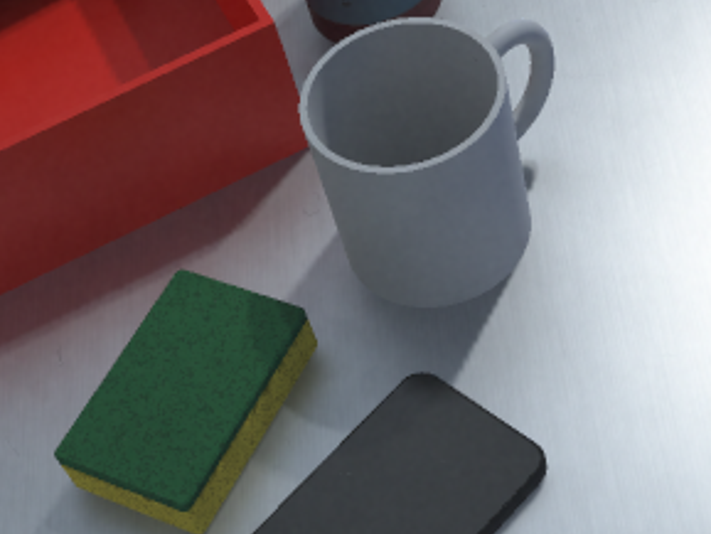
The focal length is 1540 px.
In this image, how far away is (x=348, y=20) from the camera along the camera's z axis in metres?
0.717

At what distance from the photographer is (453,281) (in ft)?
2.026

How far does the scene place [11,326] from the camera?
671 mm

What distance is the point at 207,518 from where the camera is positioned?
585mm

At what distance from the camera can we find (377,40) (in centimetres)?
61.6

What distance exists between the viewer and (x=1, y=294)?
2.240 feet

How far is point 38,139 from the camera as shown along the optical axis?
63.2 centimetres

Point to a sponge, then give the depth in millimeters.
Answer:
(188, 399), 596 millimeters
